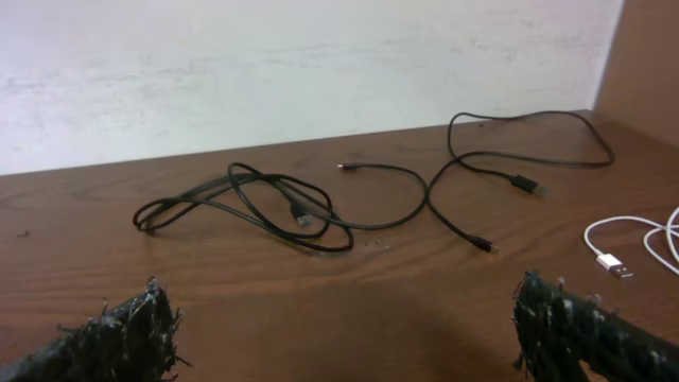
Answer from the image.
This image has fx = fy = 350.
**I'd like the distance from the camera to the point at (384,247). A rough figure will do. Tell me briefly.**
The range from the camera to the point at (384,247) is 36 cm.

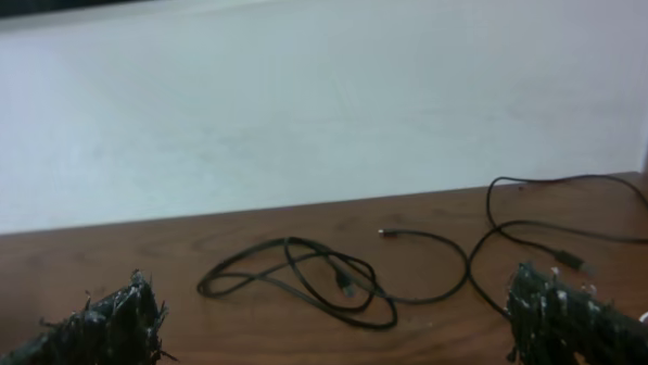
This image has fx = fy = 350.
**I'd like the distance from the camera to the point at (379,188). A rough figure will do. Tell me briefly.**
The range from the camera to the point at (379,188) is 66 cm.

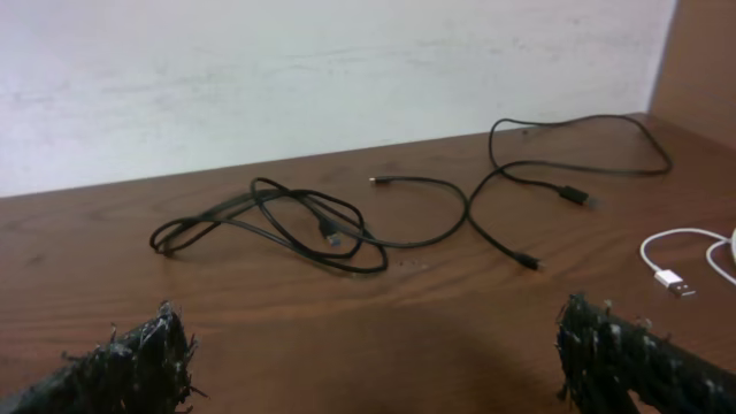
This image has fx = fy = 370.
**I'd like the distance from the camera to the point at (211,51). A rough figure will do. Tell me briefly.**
The range from the camera to the point at (211,51) is 52 cm.

